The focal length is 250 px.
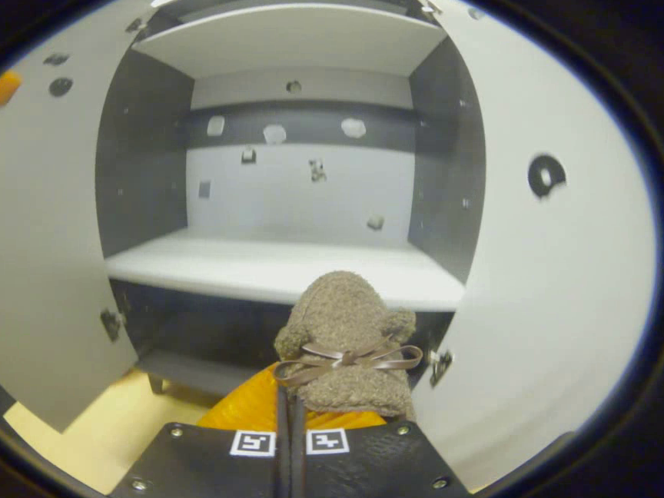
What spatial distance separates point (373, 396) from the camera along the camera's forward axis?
91 millimetres

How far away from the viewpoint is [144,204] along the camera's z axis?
32.7 cm

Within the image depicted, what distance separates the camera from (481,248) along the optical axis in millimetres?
228

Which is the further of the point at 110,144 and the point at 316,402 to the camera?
the point at 110,144

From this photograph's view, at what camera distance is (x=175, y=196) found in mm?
423

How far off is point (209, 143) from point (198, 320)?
1.399 feet

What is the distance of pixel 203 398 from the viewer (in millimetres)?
343

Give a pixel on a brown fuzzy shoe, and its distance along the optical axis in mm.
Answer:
(346,326), 136 mm

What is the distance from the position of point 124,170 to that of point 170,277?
21.8 cm

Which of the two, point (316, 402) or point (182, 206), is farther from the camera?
point (182, 206)

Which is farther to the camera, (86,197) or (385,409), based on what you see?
(86,197)

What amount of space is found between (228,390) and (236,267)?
20.2 centimetres

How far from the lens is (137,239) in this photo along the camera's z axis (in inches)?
12.61

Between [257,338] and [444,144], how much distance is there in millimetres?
484

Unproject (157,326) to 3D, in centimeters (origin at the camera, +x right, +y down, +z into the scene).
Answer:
(-32.0, 16.2, 35.2)

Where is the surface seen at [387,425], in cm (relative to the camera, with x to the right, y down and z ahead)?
(2.4, 6.9, 6.5)

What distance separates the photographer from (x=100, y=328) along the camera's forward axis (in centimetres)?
20.0

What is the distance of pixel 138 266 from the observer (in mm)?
250
